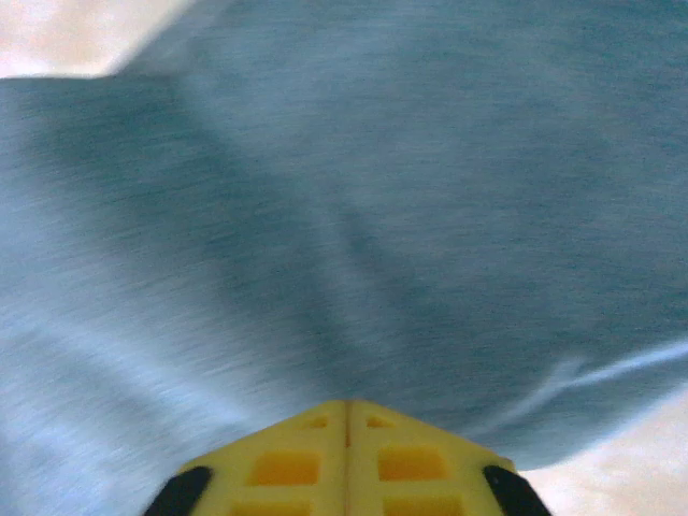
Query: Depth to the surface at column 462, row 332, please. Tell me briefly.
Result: Looks like 15.5 cm.
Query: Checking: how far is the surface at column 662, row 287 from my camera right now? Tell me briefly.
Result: About 13.4 cm.
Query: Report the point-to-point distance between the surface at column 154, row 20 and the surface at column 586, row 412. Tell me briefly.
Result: About 21.7 cm apart.
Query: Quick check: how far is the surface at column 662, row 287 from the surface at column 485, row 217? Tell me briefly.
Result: approx 6.0 cm
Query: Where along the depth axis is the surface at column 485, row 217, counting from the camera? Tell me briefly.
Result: About 14.5 cm.
